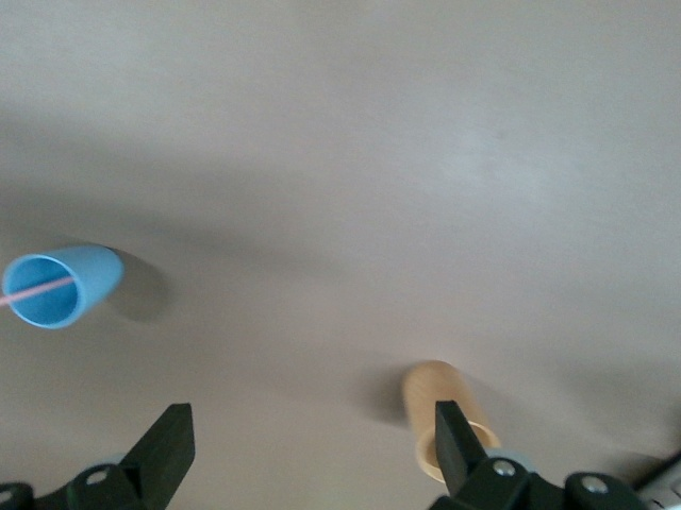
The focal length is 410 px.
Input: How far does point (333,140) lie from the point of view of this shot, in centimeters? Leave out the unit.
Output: 47.3
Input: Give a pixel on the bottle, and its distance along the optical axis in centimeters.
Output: No bottle in view.
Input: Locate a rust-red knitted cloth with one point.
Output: No rust-red knitted cloth visible.
